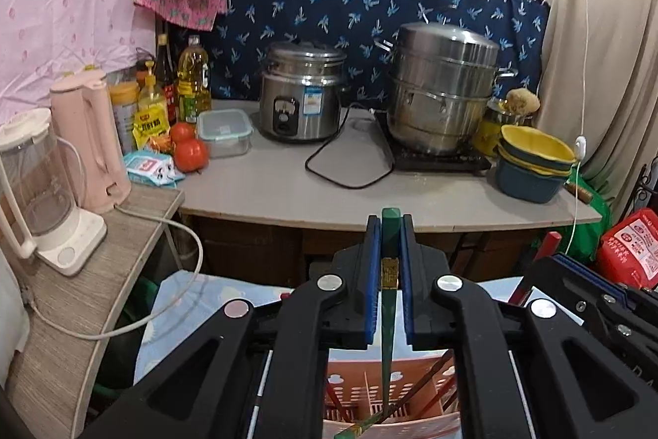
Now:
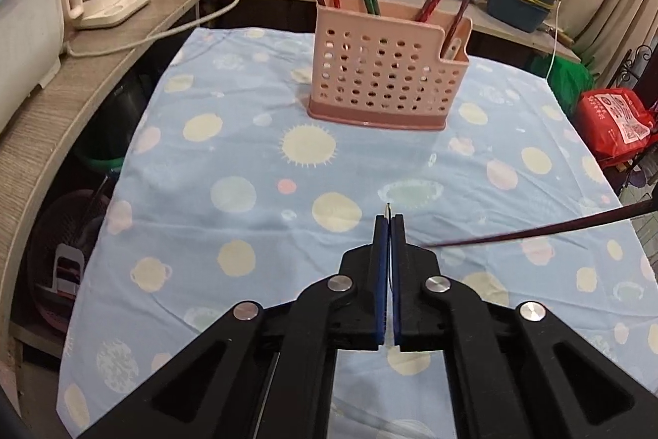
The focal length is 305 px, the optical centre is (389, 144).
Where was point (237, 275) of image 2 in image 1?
out of view
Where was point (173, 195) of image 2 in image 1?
out of view
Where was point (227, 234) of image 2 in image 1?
out of view
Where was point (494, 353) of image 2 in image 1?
on the gripper
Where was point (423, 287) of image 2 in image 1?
on the gripper
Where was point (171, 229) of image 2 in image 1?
out of view
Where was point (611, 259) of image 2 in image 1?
out of view
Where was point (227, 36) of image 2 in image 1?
[198, 298]
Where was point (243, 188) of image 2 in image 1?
out of view
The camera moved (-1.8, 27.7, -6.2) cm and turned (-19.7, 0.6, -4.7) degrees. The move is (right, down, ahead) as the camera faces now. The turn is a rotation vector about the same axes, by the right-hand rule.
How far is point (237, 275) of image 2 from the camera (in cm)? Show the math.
Match in image 1: out of view, so can't triangulate
Depth ~ 21.6 cm
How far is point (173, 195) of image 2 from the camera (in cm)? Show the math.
Match in image 1: out of view, so can't triangulate
Depth ~ 24.7 cm
